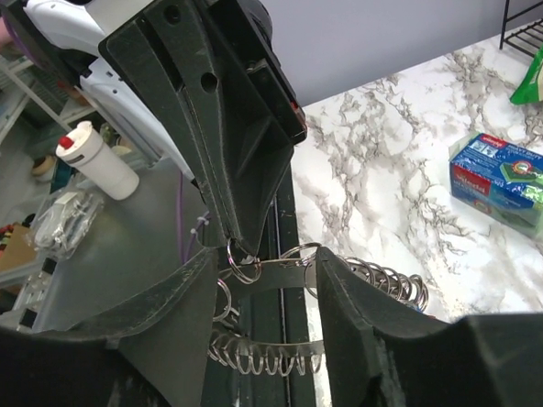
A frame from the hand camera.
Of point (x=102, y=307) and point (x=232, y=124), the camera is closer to point (x=232, y=124).
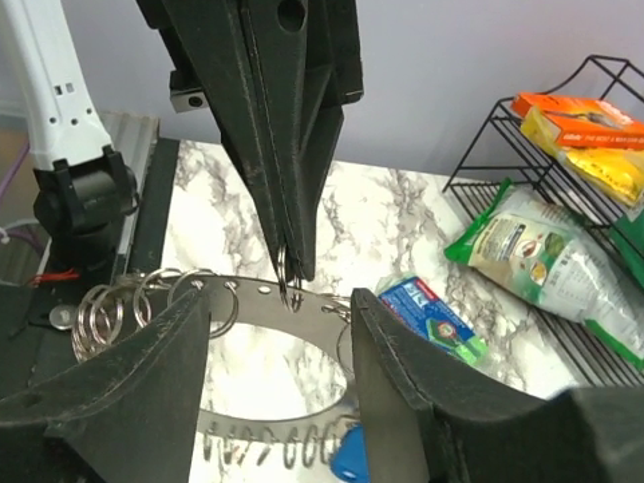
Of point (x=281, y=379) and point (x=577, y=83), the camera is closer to point (x=281, y=379).
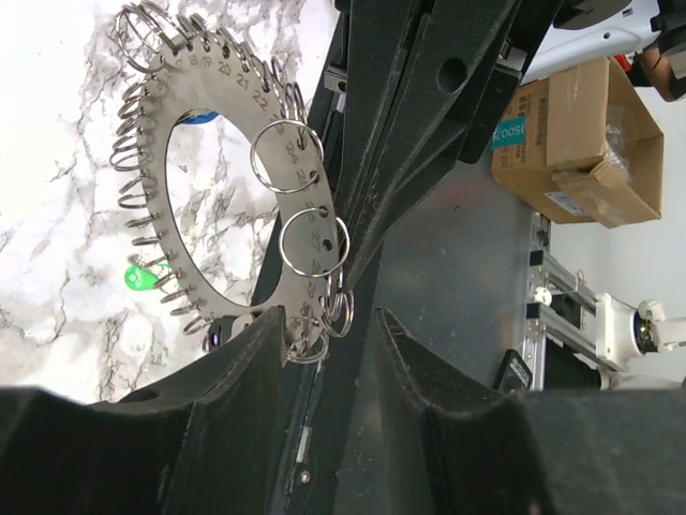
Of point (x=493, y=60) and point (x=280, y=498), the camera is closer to point (x=493, y=60).
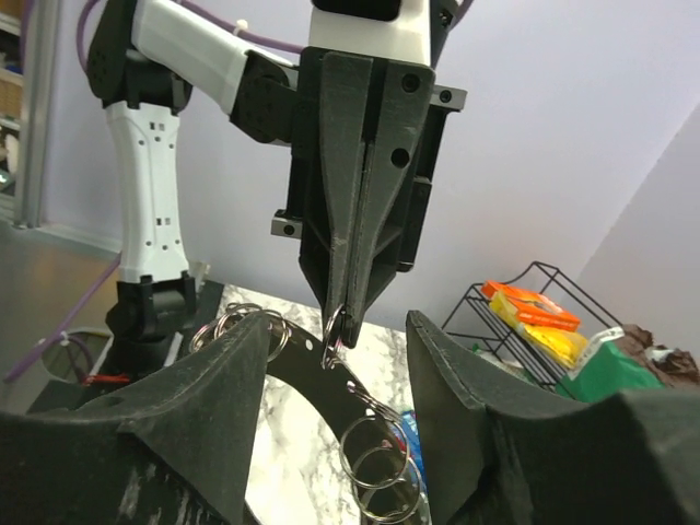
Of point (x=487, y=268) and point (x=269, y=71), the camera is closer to point (x=269, y=71).
